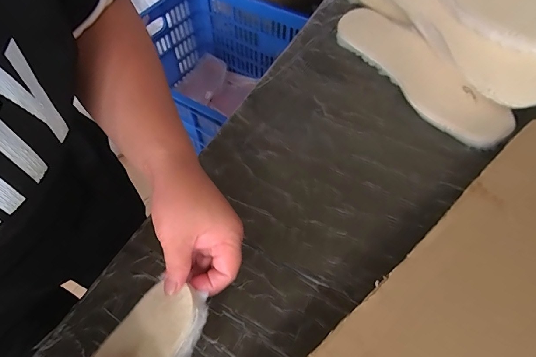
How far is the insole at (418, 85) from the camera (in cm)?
45.7
